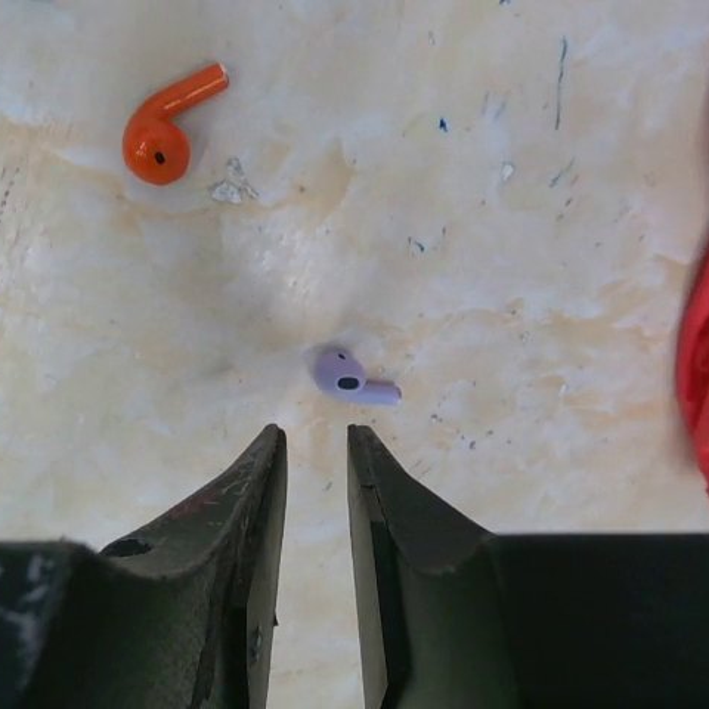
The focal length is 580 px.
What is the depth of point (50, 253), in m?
0.144
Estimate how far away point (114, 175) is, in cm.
14.2
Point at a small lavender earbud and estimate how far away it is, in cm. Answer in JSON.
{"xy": [338, 372], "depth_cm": 16.8}
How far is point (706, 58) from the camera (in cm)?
17.9
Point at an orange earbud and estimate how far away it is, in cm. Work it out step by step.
Location: (158, 151)
Edges: (142, 177), (192, 74)
Span in pixels = sqrt((192 - 142)^2 + (177 - 74)^2) = 114 px
Real span: about 2.7 cm
Depth = focal length * real span / span in pixels = 580 * 2.7 / 114 = 13.7 cm
